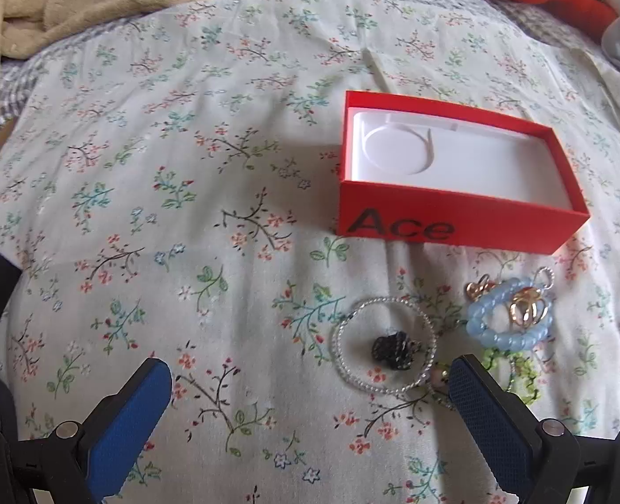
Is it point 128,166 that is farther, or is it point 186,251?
point 128,166

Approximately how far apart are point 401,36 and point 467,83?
119 mm

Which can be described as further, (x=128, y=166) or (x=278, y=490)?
(x=128, y=166)

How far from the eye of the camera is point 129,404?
75 mm

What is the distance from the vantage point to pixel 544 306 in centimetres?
19.1

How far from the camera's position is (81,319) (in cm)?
19.2

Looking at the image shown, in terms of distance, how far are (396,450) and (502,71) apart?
488 mm

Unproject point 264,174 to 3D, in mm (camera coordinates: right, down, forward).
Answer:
(-36, -61, 249)

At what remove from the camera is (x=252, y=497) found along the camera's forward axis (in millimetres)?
141

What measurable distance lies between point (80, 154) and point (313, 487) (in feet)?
1.191

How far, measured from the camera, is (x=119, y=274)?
0.209m

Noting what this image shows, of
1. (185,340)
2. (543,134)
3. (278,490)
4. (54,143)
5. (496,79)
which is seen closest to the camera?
(278,490)

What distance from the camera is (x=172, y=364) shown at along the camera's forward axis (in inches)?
7.17

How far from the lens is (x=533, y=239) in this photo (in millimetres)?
196

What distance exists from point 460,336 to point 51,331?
29.6 cm

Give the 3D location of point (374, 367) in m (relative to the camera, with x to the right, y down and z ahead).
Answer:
(0.039, 0.070, 0.184)

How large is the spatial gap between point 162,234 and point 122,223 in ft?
0.146

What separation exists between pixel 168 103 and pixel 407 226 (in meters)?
0.287

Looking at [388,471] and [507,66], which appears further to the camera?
[507,66]

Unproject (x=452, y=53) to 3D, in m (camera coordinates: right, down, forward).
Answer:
(0.201, -0.282, 0.365)

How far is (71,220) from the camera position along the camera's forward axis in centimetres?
23.5

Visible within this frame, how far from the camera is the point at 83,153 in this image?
0.272m

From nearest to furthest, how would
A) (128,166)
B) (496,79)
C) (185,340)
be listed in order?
(185,340) → (128,166) → (496,79)
